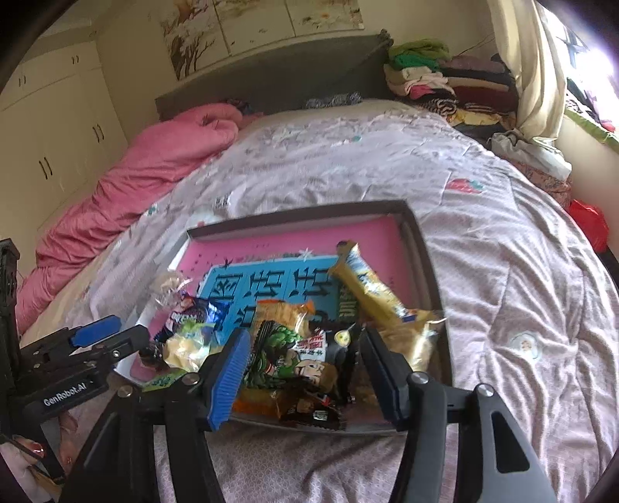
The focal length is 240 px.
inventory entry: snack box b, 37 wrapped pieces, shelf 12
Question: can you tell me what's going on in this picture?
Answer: a black gripper with blue parts is reaching toward a box of wrapped snacks sitting on a bed, with a bunched-up pink blanket and a stack of folded clothes in the background.

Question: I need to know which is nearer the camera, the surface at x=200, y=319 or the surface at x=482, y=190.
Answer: The surface at x=200, y=319.

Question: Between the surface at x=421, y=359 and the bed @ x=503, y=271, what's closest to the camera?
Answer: The surface at x=421, y=359.

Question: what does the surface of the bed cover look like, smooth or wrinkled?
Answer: it's wrinkled, with lots of creases running across the pale fabric.

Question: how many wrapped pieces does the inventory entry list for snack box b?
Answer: it lists 37 wrapped pieces.

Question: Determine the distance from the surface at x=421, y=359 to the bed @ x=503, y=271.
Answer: 15.5 cm.

